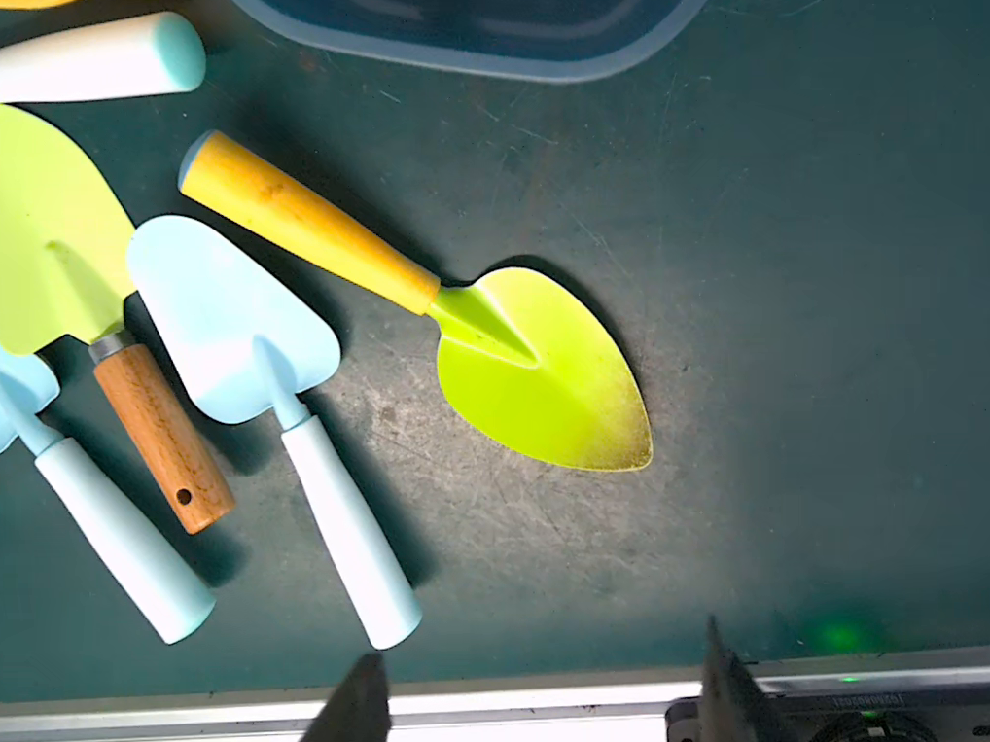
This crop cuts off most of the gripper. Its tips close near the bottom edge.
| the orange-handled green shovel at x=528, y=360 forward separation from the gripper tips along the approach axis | 187 mm. |
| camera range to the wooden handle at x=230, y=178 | 238 mm. |
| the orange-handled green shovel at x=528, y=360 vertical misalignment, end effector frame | Down by 50 mm. |
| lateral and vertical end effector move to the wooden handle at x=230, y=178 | Left by 116 mm and up by 28 mm. |
